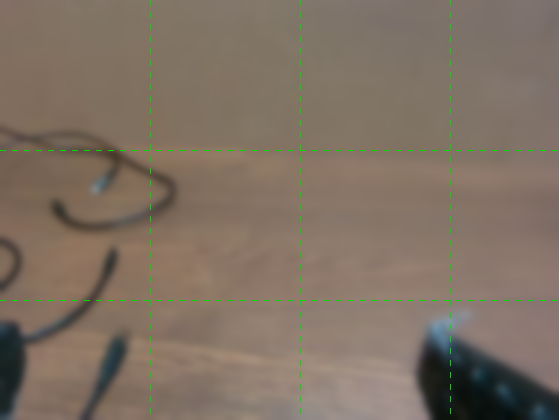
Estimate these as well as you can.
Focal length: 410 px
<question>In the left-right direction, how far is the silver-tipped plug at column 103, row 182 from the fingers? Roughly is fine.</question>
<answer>Left: 16 centimetres.</answer>
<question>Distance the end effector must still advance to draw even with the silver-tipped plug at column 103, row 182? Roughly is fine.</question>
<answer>40 centimetres.</answer>
